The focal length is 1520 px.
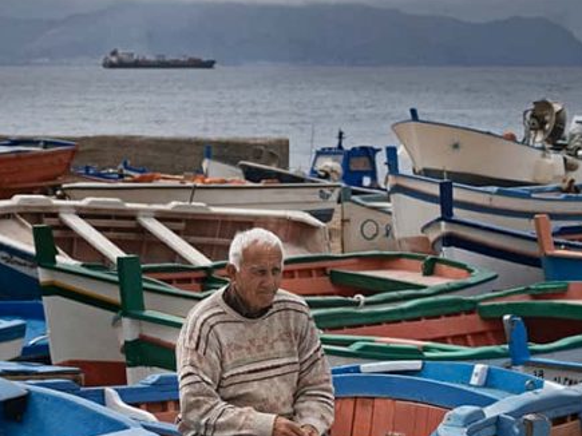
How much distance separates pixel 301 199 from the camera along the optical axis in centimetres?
1890

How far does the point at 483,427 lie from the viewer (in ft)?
19.2

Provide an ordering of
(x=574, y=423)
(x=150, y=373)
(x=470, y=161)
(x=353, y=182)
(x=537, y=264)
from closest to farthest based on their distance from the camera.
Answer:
(x=574, y=423), (x=150, y=373), (x=537, y=264), (x=470, y=161), (x=353, y=182)

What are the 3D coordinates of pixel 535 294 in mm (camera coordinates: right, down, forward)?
(1752, 551, 10863)

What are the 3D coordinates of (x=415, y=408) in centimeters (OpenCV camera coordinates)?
(61, 94, 746)

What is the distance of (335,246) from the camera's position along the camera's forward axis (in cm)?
1852

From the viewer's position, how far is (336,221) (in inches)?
758

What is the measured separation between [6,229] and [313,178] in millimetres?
12304

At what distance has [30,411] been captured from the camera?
5216 millimetres

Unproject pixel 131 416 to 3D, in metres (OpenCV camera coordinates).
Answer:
(-0.70, 0.87, 6.63)

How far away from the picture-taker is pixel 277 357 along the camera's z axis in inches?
250

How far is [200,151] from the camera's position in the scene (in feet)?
94.6

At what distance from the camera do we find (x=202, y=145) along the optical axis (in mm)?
28755

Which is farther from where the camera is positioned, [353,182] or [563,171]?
[353,182]

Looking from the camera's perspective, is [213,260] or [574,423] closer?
[574,423]

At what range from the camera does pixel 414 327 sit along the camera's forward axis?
32.5 ft

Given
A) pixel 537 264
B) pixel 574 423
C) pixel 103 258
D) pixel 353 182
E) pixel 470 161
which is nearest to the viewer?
pixel 574 423

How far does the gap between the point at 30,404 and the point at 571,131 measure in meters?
23.2

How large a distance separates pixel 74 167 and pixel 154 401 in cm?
2060

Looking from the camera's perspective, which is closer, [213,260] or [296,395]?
[296,395]

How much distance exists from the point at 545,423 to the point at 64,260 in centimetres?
617

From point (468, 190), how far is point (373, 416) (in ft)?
32.5

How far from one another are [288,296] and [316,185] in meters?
12.8
